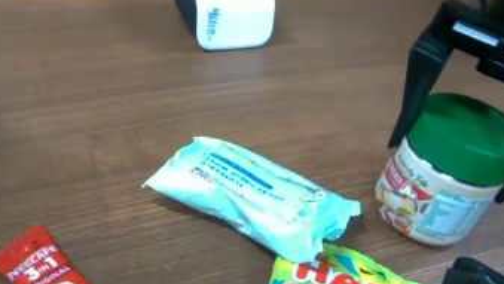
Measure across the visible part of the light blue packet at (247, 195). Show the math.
Physical size ~ 12.1 cm
Endpoints: (170, 159), (337, 237)
Size in the image = sqrt((337 - 170)**2 + (237 - 159)**2) = 184 px
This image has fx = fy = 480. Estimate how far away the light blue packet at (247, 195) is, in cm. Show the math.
Depth = focal length * physical size / size in the image = 480 * 12.1 / 184 = 31.6 cm
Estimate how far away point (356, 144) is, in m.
0.411
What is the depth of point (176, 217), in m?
0.325
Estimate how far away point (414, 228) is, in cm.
31.3
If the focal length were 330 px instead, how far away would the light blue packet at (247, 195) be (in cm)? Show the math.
Depth = focal length * physical size / size in the image = 330 * 12.1 / 184 = 21.7 cm
